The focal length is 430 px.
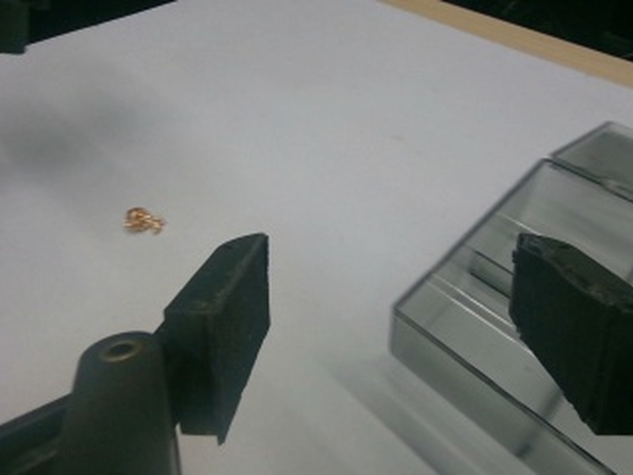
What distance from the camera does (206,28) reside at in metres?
0.43

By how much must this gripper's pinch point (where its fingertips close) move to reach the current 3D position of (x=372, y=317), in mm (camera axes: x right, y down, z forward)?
(9, 32, 93)

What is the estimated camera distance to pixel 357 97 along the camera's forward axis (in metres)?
0.34

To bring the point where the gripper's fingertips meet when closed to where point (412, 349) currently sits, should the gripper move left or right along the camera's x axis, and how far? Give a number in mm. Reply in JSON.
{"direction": "right", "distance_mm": 19}

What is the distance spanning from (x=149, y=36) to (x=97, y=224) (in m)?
0.25

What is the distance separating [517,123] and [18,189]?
13.27 inches

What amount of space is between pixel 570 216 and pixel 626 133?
131 millimetres

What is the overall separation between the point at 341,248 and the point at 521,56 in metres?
0.28

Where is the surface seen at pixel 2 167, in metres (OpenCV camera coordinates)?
(-0.204, -0.046, 0.297)

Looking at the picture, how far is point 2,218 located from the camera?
0.868 feet

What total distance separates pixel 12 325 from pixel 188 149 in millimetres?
145

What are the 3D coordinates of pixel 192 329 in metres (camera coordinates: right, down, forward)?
(-0.019, 0.014, 0.068)

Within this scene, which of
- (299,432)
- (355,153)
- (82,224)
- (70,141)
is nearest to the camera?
(299,432)

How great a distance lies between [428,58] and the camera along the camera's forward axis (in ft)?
1.23

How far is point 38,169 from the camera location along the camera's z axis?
29.4 centimetres

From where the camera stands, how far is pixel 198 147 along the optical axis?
302 mm

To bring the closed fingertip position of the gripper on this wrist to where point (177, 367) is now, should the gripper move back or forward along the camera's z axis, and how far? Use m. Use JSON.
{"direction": "back", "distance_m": 0.041}

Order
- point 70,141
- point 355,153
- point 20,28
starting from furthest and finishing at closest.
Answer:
point 70,141, point 355,153, point 20,28

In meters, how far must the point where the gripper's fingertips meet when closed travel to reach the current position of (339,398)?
0.09

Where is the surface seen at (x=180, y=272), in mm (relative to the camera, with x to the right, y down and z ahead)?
(-70, 18, 230)

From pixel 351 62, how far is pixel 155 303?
0.27 metres

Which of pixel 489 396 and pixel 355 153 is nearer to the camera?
pixel 489 396

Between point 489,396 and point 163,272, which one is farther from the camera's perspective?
point 163,272

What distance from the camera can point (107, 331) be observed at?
0.21 meters

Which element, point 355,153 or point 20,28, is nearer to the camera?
point 20,28

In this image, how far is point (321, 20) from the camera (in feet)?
1.44

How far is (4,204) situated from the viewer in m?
0.27
